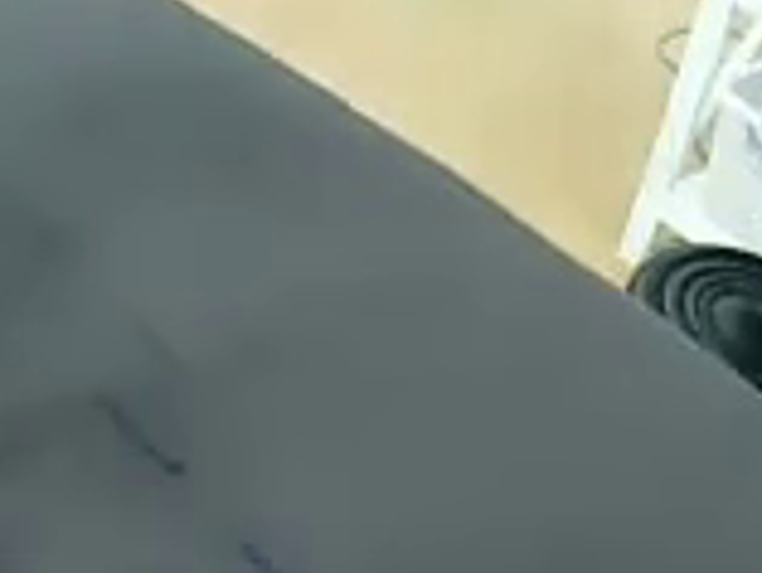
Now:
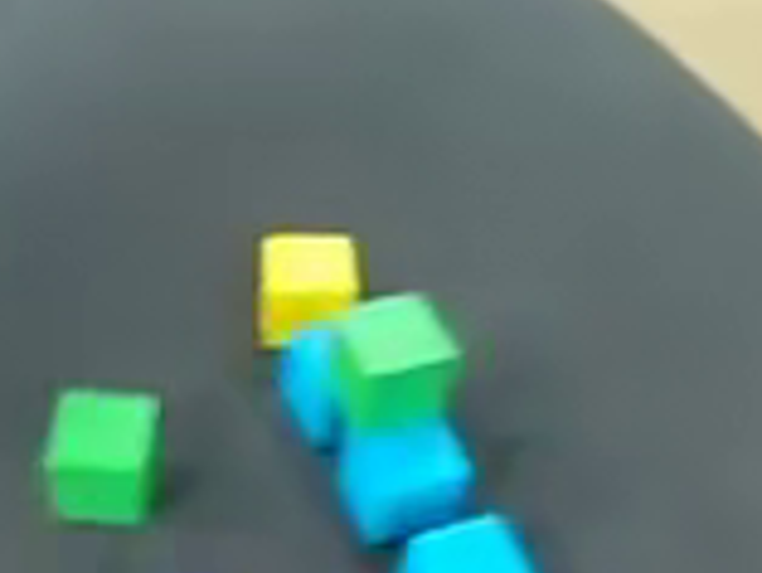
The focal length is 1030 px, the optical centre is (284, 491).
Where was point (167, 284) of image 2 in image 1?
out of view
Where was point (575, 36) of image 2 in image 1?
[73, 12]
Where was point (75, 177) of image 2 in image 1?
out of view
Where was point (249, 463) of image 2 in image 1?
out of view
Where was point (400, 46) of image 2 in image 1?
out of view
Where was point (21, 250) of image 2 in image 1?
out of view
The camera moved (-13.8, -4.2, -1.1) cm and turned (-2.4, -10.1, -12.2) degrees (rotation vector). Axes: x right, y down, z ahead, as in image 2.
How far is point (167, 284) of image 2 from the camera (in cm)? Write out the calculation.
Same point in image 1: out of view, so can't triangulate
Depth by eye ≈ 40.1 cm
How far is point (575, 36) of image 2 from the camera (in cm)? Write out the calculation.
Same point in image 1: (73, 12)
Lens distortion: too large to triangulate
Depth by eye ≈ 56.2 cm
